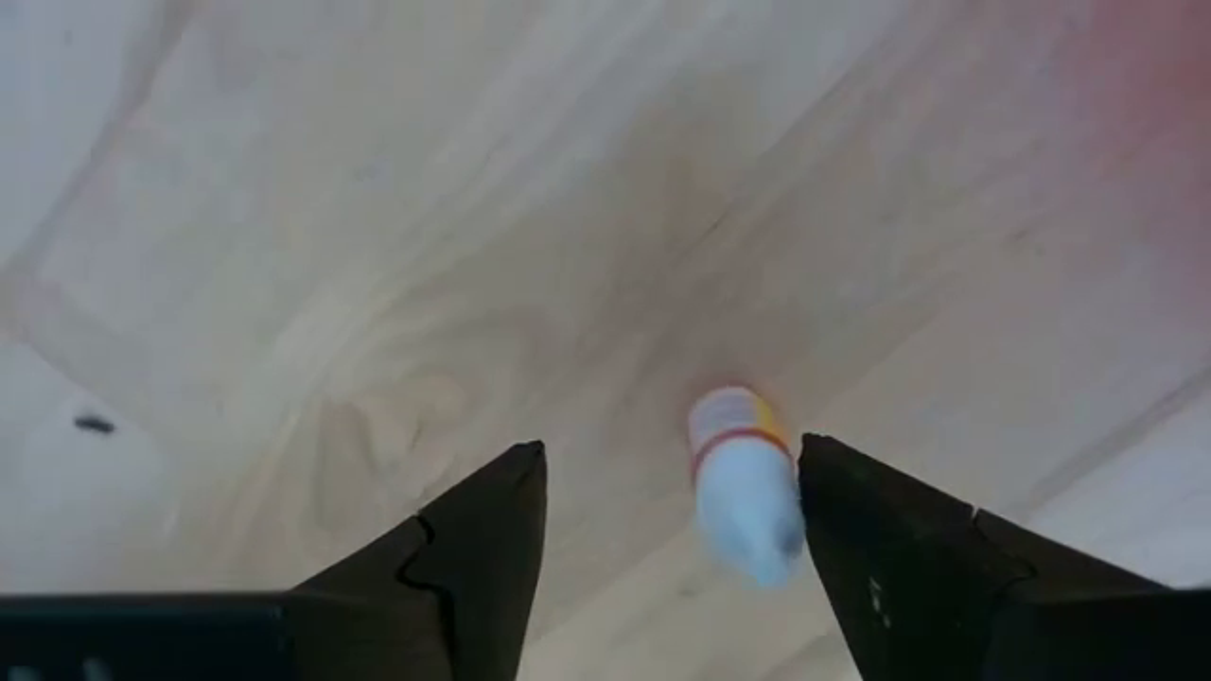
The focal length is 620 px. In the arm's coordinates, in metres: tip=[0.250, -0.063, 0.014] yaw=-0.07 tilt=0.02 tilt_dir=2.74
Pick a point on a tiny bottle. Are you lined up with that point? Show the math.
Tiny bottle: pixel (742, 464)
Going straight down, the gripper lands at: (661, 407)
Gap right in the picture ≈ 0.012 m
Gap up in the picture ≈ 0.003 m
Picture right, in the arm's axes = (cos(yaw), sin(yaw)) = (cos(-0.07), sin(-0.07)) = (0.998, -0.070)
Picture up, in the arm's axes = (-sin(yaw), cos(yaw)) = (0.070, 0.998)
Move = gap right × picture right + gap up × picture up = 0.012 × (0.998, -0.070) + 0.003 × (0.070, 0.998) = (0.012, 0.002) m
Target = tip + move = (0.250, -0.063) + (0.012, 0.002) = (0.262, -0.061) m
Distance to move = √(0.012² + 0.002²) = 0.012 m
Lined up (within 0.02 m)? 0.012 < 0.02, so yes
